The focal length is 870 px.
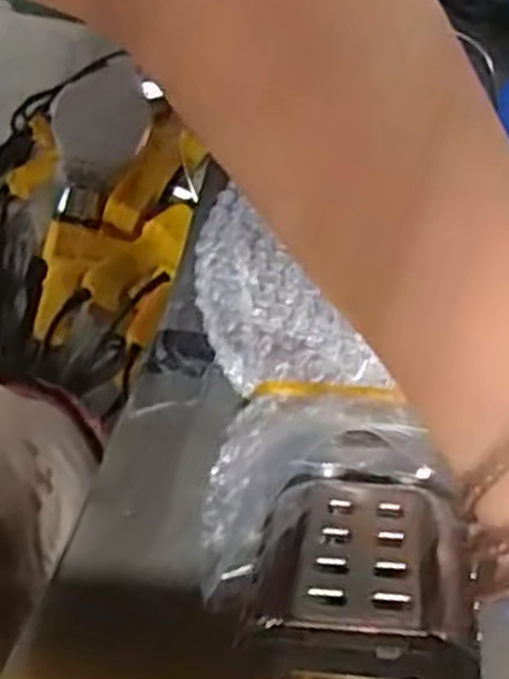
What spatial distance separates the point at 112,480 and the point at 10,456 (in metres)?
0.139

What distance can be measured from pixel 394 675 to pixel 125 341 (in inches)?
34.54

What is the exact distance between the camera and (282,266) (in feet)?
0.906

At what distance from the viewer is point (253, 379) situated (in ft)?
0.865

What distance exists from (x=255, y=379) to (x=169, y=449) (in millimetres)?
39

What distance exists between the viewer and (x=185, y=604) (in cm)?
25.5

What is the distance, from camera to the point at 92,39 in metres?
1.396

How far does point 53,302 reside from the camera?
1.099m

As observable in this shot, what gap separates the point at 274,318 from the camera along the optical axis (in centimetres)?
26.8

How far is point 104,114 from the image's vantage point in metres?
1.187

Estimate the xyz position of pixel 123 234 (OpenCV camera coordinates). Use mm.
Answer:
(-164, -136, 1119)

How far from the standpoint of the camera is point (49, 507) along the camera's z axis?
0.413 m

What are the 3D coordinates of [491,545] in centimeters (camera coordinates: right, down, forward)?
(4.5, 3.9, 16.7)

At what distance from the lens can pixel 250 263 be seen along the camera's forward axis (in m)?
0.278

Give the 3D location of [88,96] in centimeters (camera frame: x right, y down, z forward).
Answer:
(-22.5, -33.2, 118.7)

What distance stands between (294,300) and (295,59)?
4.06 inches
